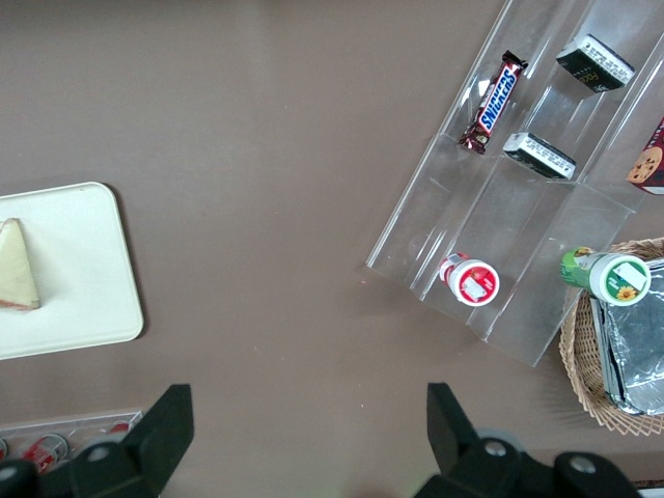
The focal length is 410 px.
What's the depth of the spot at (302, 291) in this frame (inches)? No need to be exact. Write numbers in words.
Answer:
twenty-five inches
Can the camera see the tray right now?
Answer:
yes
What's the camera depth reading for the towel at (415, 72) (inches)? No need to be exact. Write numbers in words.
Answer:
no towel visible
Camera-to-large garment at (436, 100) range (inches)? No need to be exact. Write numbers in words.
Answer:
not in view
